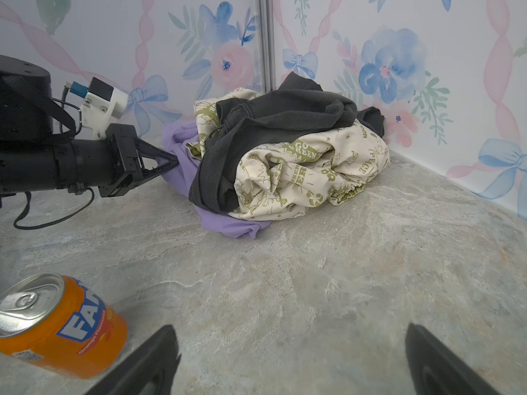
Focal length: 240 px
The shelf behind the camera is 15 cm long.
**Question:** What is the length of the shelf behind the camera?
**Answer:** 15 cm

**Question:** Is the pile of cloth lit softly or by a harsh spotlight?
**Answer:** Softly lit

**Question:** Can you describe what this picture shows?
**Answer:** A robot gripper reaches toward a pile of crumpled cloths in a corner with floral-patterned walls, with an orange Fanta can in the foreground.

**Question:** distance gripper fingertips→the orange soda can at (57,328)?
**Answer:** approx 0.234 metres

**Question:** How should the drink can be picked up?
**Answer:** Grip it gently around its sides so the thin metal doesn't dent.

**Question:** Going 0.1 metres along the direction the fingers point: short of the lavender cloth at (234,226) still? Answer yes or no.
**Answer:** Yes.

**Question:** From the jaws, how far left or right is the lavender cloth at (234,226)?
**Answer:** Maybe 0.087 metres to the left.

